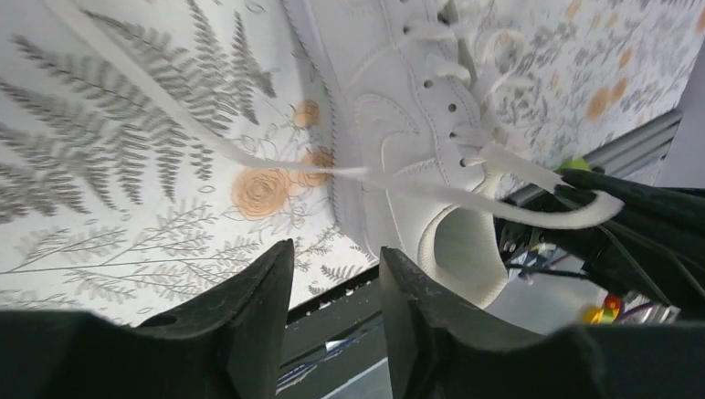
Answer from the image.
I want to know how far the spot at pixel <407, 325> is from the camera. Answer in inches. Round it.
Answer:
It's roughly 3 inches from the lens.
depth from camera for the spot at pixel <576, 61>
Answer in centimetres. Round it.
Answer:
It's about 40 centimetres away.
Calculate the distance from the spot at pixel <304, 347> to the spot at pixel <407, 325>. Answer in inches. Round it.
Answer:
roughly 11 inches
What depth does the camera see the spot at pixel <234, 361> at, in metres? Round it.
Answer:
I'd estimate 0.06 metres.
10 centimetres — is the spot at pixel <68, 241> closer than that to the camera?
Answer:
No
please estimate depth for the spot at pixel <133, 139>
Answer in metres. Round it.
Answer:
Depth: 0.20 metres.
